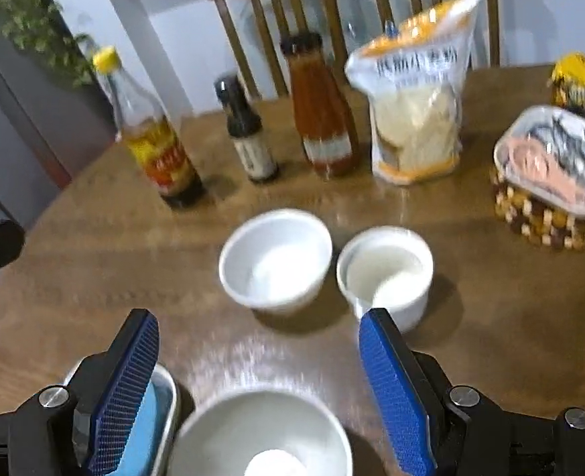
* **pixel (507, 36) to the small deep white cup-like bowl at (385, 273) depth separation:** 86.5 centimetres
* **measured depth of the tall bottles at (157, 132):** 48.8 centimetres
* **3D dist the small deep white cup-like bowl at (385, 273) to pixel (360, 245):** 4.3 centimetres
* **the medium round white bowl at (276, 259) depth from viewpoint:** 46.0 centimetres
